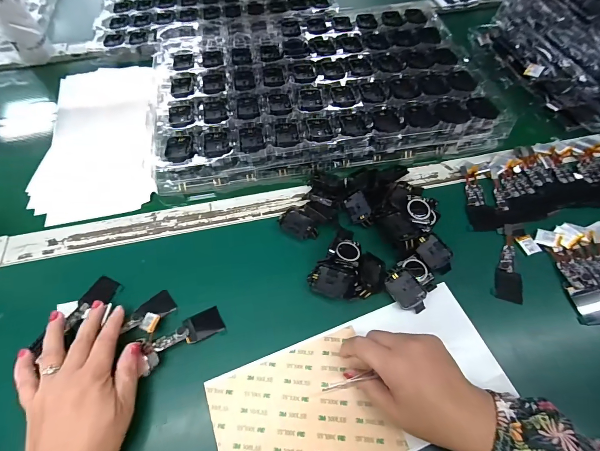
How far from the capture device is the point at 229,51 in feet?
1.727

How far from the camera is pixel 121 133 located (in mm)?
492

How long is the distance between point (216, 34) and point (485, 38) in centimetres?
52.4

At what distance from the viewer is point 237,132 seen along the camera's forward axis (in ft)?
1.383

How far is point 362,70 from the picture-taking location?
49.5 centimetres

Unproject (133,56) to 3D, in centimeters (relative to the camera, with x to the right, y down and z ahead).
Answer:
(-31.8, -32.4, 59.8)

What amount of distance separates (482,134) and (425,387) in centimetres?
36.1

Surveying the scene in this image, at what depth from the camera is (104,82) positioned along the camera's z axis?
549 millimetres

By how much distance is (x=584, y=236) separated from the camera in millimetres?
378

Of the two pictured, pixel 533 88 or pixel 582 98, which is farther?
pixel 533 88

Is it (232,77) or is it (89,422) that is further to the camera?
(232,77)

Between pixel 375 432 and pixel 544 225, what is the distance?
0.325 meters

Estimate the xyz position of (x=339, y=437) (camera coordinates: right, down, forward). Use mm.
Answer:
(36, 194, 287)

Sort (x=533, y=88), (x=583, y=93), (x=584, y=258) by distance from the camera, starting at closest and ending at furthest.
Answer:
1. (x=584, y=258)
2. (x=583, y=93)
3. (x=533, y=88)

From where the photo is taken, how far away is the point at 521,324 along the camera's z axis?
13.27 inches

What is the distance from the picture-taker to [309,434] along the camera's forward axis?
28.9 cm

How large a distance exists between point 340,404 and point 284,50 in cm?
52.6

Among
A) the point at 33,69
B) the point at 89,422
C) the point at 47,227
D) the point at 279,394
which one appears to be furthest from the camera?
the point at 33,69

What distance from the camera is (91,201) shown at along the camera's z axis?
0.447 metres

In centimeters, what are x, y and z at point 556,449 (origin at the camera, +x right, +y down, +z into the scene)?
(18.9, 16.5, 23.1)

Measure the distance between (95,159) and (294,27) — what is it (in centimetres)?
40.3

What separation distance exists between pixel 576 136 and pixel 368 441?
1.785 feet

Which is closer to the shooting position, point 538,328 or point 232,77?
point 538,328
